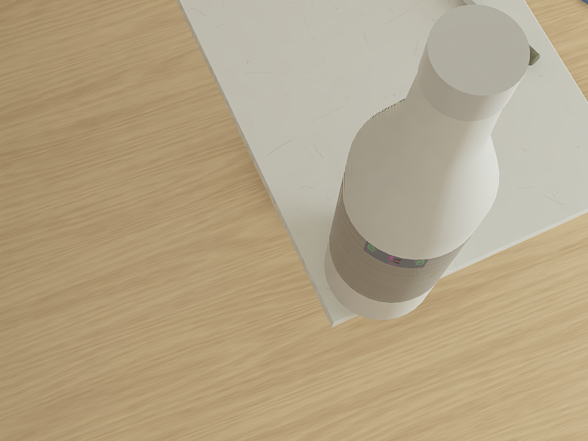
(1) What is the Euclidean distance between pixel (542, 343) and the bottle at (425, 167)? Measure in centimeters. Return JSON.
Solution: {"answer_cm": 33.7}
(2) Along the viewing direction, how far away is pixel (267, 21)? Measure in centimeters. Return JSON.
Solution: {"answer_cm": 51.7}
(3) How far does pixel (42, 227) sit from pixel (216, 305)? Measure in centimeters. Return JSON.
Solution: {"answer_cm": 13.6}
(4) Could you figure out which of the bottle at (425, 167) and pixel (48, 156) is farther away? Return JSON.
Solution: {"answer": "pixel (48, 156)"}
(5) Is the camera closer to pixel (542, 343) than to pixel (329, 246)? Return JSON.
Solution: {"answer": false}
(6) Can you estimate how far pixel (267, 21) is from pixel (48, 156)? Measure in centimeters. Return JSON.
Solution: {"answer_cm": 20.9}
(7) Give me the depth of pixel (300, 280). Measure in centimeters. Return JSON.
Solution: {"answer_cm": 60.3}
